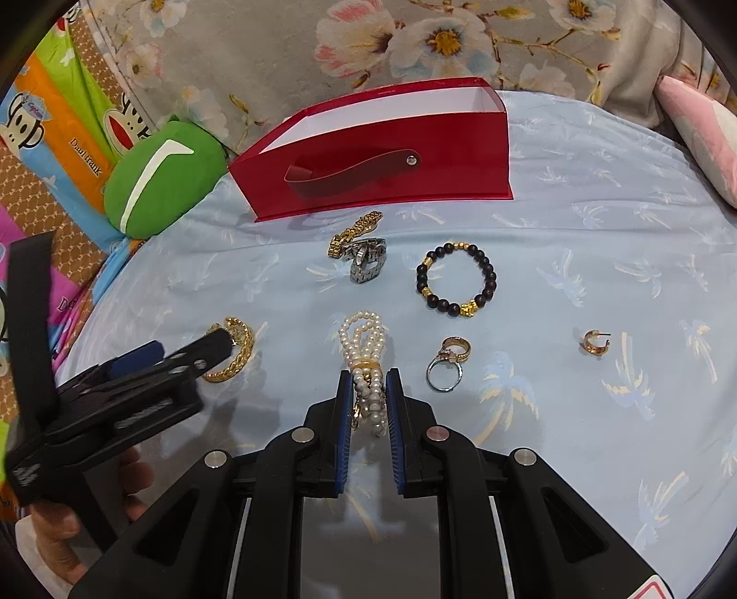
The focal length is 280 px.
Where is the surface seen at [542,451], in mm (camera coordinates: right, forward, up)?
(85, 110, -70)

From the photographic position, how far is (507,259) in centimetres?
19.4

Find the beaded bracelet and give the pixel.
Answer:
(456, 279)

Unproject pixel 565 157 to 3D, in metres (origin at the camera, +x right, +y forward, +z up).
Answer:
(0.268, 0.283, 0.209)

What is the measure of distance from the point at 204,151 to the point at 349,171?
1.853ft

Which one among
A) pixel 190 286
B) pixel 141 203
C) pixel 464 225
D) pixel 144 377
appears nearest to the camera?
pixel 144 377

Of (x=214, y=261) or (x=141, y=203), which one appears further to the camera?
(x=141, y=203)

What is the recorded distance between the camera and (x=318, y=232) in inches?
11.47

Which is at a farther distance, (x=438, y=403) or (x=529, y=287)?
(x=529, y=287)

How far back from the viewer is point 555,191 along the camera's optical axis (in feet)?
0.781

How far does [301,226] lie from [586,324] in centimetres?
29.3

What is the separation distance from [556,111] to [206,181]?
769 mm

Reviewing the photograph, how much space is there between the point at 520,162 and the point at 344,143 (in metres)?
0.224

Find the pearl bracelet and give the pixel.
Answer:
(364,350)

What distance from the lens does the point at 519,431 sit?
0.121m

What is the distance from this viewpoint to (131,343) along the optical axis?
27.5 cm

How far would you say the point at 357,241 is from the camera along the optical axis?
244 mm

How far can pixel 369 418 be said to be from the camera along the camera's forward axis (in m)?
0.117

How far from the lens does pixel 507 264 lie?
0.191 meters
